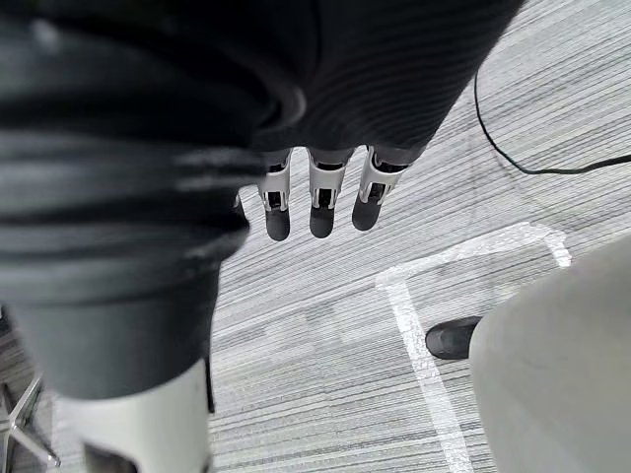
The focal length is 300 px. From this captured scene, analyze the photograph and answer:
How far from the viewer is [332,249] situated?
0.639 meters

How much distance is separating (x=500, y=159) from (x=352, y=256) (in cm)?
31.6

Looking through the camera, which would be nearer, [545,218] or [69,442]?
[545,218]

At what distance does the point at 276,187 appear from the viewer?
0.433 feet

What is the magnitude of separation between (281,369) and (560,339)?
1.942 ft

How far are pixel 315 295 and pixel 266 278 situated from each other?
132 millimetres

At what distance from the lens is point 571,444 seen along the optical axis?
0.126 m

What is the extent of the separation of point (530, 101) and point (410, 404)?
57.3 cm

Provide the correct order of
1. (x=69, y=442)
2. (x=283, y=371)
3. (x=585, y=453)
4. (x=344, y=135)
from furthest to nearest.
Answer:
(x=69, y=442) → (x=283, y=371) → (x=585, y=453) → (x=344, y=135)

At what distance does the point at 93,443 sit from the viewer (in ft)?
0.184

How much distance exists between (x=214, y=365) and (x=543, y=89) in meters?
0.878

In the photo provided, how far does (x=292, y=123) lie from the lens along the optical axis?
60 mm

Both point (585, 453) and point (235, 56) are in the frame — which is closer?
point (235, 56)

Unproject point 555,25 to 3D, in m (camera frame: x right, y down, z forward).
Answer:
(0.437, -0.395, 0.510)

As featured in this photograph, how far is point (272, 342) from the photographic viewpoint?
2.196 feet

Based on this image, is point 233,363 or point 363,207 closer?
point 363,207

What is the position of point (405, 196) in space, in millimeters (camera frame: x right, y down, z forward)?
(193, -102, 586)

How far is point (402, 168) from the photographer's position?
0.127 m

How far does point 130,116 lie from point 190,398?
0.055 m

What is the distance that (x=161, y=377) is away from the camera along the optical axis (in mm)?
57

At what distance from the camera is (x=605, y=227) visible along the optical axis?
0.451 metres

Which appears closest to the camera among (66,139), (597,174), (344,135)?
(66,139)

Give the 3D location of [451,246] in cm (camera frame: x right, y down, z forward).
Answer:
(26.0, -0.3, 54.0)
